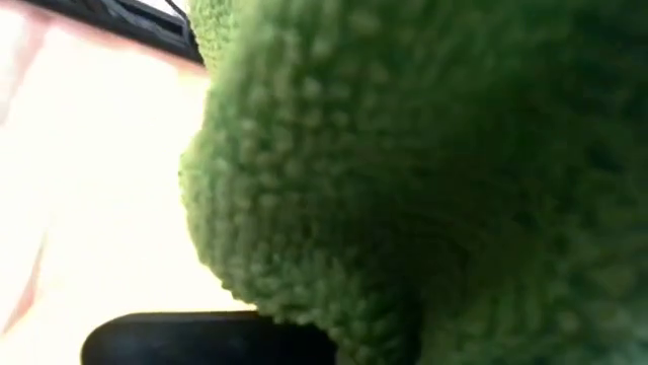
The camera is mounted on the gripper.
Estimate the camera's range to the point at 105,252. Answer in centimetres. ~27.7 cm
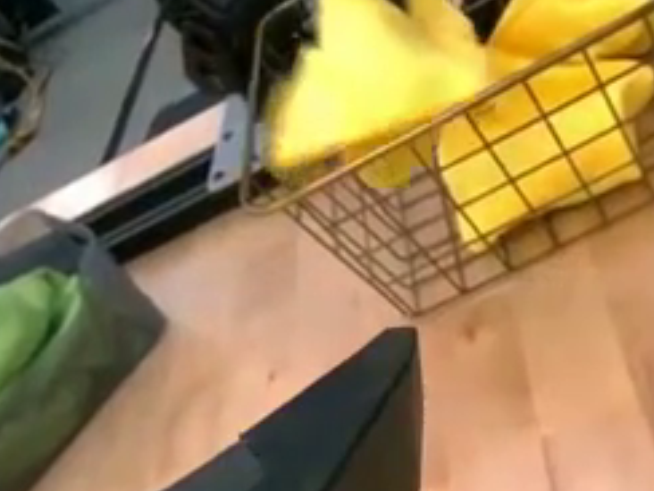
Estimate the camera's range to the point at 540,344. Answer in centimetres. ~41.8 cm
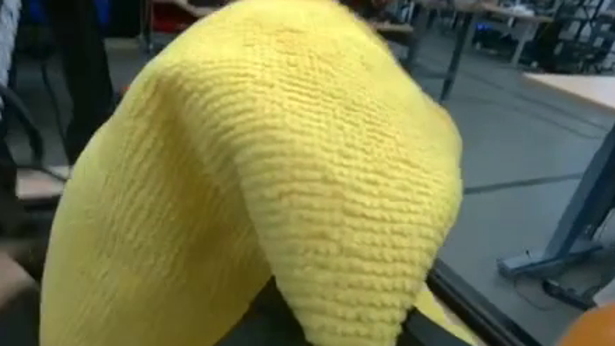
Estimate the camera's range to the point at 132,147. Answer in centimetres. ~9.3 cm
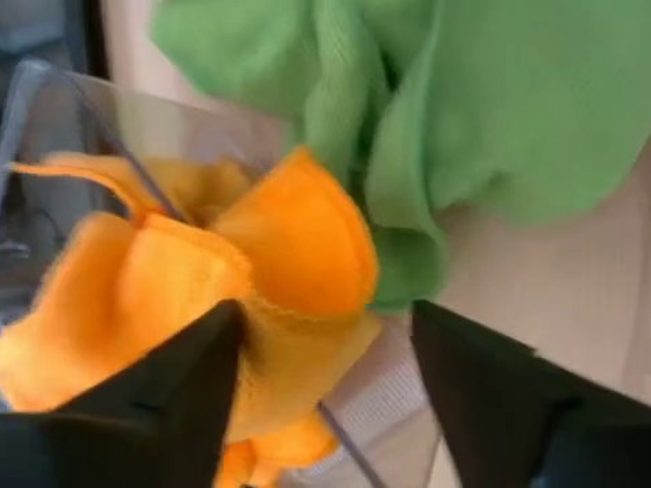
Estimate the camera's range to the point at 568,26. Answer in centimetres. ~13.5 cm
